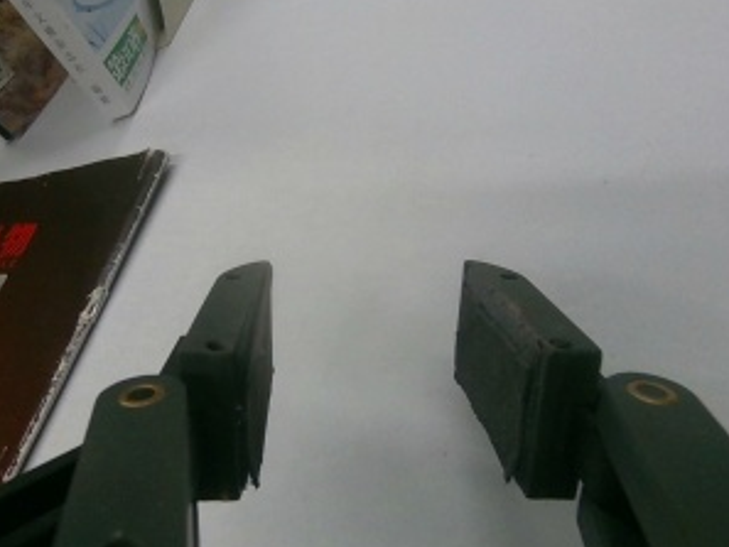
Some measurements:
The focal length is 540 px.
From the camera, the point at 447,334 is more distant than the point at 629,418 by 68 mm.
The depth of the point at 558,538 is 102 mm.
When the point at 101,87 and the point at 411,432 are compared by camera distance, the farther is the point at 101,87.
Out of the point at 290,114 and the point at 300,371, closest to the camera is the point at 300,371.
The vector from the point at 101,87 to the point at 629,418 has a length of 264 mm.
